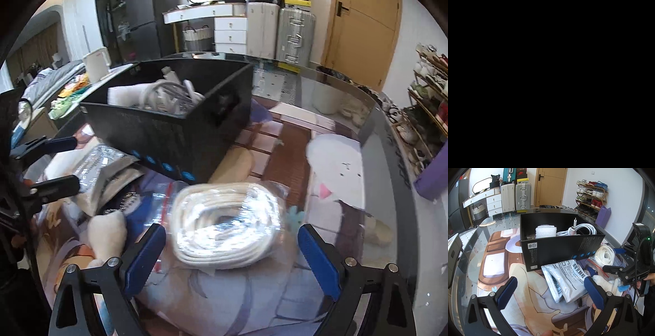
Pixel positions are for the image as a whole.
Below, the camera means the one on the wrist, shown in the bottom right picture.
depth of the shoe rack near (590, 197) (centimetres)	121.4
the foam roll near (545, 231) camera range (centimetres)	13.4
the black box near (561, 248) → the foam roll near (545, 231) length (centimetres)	4.0
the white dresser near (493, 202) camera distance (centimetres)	107.8
